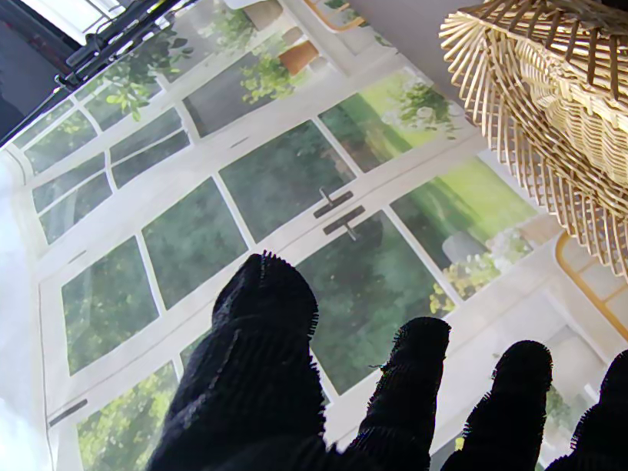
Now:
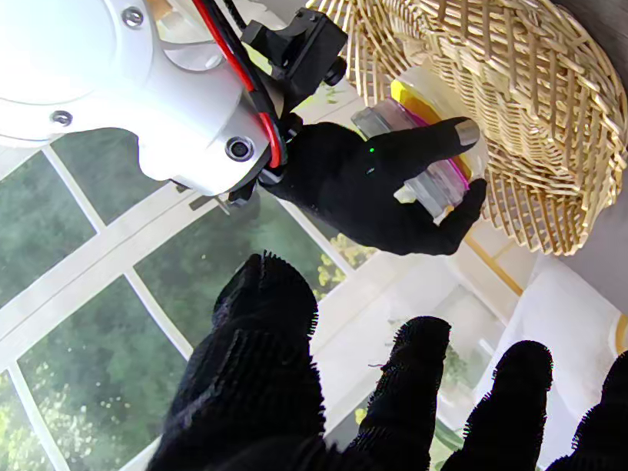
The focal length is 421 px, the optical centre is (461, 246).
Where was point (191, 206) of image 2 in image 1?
[325, 231]
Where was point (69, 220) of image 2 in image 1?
[228, 236]
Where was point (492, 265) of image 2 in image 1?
[603, 309]
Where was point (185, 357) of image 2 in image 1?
hidden
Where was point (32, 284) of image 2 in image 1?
[196, 289]
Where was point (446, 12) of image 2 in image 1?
[595, 73]
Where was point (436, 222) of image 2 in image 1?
moved
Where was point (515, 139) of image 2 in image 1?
out of view
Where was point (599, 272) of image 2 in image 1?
out of view
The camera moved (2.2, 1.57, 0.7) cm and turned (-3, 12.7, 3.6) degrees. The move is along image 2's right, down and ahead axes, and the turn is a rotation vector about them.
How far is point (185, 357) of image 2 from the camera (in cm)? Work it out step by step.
Match in image 1: hidden, so can't triangulate
Estimated depth ≈ 53.3 cm
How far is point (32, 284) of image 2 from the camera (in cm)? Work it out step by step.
Match in image 1: (196, 289)
Lens distortion: too large to triangulate
Estimated depth ≈ 57.6 cm
